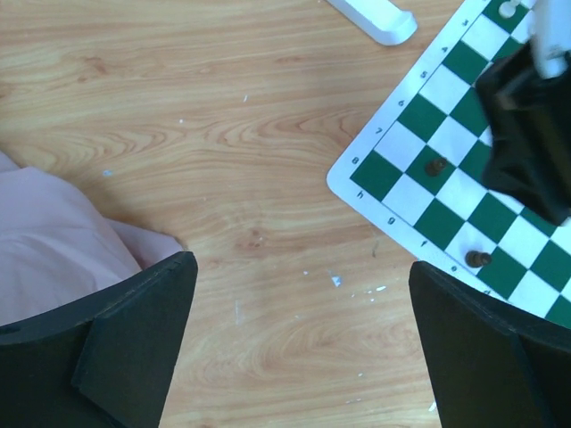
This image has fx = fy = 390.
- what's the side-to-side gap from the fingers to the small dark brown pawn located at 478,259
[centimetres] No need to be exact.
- Should be 16 centimetres right.
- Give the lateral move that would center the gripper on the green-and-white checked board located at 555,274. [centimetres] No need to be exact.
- 24 centimetres right or so.
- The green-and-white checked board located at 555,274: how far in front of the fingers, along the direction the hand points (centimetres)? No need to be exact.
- 11 centimetres.
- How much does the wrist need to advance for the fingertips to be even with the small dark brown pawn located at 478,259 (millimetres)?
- Estimated 113 millimetres.
